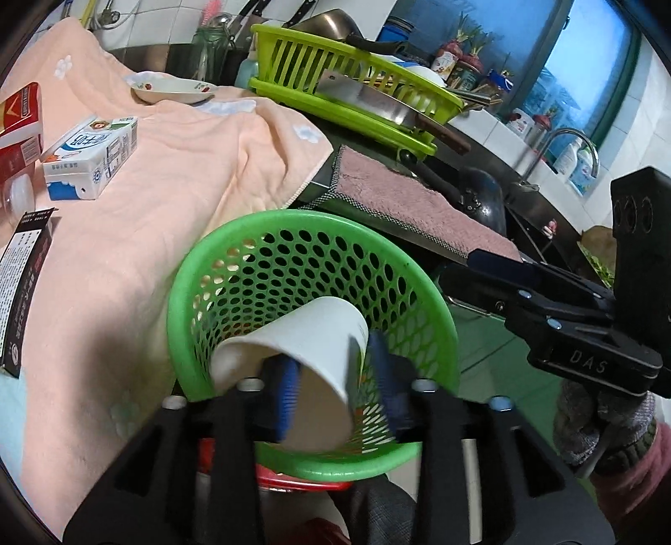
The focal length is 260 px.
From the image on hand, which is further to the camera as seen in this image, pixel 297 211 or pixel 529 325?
pixel 297 211

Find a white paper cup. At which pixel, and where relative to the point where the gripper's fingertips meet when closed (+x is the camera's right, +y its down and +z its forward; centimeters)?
(310, 349), offset (-1.1, -0.3, -2.9)

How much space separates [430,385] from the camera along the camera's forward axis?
78 millimetres

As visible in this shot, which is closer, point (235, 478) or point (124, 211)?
point (235, 478)

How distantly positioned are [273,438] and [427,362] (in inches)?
8.83

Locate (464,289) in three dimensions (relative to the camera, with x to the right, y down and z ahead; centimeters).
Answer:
(6.6, 1.0, 12.4)

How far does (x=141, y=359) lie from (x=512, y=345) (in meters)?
0.729

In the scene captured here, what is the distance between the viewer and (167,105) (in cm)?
27.4

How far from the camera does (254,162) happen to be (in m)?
0.261

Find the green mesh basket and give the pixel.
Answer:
(235,235)

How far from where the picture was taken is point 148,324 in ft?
0.475

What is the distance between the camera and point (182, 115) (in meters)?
0.273

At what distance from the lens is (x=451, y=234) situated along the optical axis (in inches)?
12.96

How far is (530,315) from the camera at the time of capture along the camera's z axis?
90 mm

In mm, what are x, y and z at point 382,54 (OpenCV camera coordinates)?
(67, -326, 283)

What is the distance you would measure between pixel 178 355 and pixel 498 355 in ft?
2.308

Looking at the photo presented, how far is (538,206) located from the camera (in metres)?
0.754

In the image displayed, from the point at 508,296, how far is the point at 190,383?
183 millimetres

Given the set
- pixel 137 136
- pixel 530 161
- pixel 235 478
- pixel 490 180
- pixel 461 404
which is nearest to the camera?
pixel 235 478
